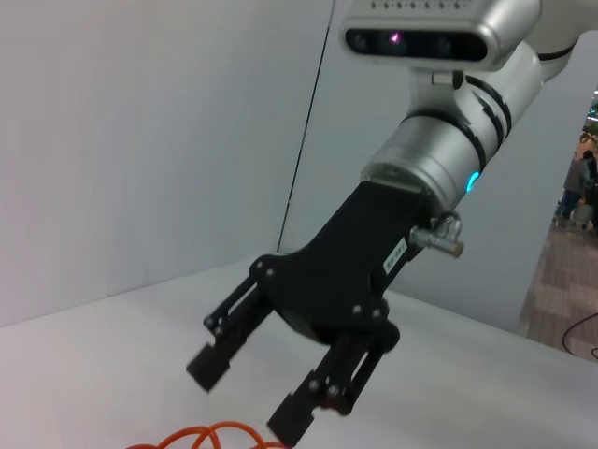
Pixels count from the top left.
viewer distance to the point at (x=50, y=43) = 446mm.
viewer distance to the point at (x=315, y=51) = 843mm.
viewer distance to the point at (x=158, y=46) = 552mm.
